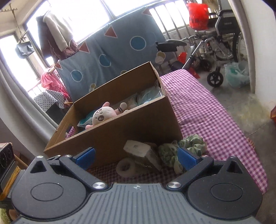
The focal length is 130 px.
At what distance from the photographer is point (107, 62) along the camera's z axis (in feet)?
5.365

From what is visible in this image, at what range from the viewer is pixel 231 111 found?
740mm

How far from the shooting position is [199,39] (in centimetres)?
109.0

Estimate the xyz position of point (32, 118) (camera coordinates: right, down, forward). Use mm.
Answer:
(-1004, 12, 942)

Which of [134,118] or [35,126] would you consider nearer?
[134,118]

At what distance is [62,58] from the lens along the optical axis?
1.182m

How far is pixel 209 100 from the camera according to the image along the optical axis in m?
0.301

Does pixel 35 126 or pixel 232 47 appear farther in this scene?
pixel 35 126

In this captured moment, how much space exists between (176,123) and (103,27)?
1.709 meters

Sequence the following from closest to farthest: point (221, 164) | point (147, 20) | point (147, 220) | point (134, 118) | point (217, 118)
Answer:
point (147, 220) < point (221, 164) < point (134, 118) < point (217, 118) < point (147, 20)

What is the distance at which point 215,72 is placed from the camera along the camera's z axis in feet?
3.024

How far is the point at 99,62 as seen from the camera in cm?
164.2

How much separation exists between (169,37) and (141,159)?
1714 mm

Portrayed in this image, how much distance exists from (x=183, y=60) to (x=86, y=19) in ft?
5.055

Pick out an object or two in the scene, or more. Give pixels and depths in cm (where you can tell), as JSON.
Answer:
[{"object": "cardboard box", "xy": [138, 131], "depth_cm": 23.7}, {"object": "pink plush doll", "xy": [103, 115], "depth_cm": 36.1}, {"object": "white tape roll", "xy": [125, 167], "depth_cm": 27.1}, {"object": "purple checked cloth", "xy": [207, 112], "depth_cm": 27.9}, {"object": "green tissue pack", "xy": [143, 150], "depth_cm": 19.7}, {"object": "green scrunchie", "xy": [186, 146]}]

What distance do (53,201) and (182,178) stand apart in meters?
0.070

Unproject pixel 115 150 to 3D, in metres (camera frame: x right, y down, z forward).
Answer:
(-0.047, 0.073, 0.271)

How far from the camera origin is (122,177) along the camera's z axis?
0.257 metres
